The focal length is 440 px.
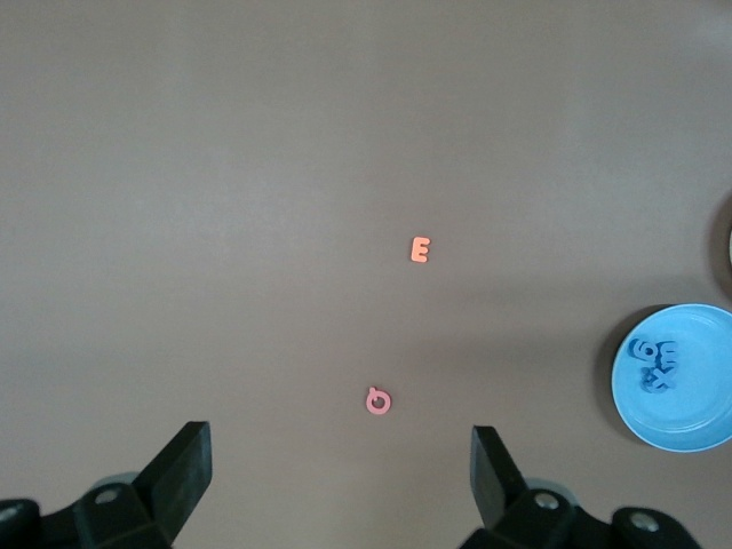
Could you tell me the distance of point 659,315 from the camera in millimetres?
578

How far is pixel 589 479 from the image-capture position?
608 millimetres

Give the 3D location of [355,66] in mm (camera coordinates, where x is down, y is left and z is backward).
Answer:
(-276, 19, -574)

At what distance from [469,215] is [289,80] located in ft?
0.96

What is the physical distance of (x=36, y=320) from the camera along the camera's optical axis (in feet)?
1.98

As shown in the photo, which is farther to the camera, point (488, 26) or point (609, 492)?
point (609, 492)

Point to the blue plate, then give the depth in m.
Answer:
(686,418), 0.596 m

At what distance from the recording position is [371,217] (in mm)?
588

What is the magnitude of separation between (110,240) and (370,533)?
0.54 metres

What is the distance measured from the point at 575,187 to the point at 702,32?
24.8cm

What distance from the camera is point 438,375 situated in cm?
60.1

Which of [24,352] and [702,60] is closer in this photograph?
[702,60]

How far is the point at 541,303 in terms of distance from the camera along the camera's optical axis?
0.59 metres

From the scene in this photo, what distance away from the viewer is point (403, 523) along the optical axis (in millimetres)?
617

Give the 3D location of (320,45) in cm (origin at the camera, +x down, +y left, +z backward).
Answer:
(-30.4, 6.3, -57.2)

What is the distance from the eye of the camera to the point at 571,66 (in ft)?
1.87

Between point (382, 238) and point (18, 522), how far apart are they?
0.51 metres
